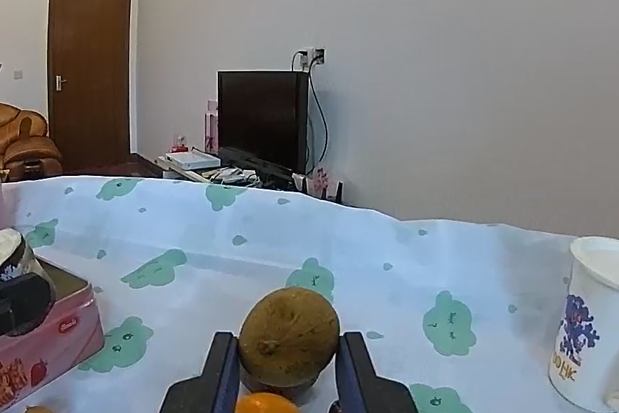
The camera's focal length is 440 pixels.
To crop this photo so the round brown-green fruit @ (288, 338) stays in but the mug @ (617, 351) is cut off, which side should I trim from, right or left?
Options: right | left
right
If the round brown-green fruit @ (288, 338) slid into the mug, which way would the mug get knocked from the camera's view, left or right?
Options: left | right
right
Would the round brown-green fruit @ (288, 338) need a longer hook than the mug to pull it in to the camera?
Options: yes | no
no
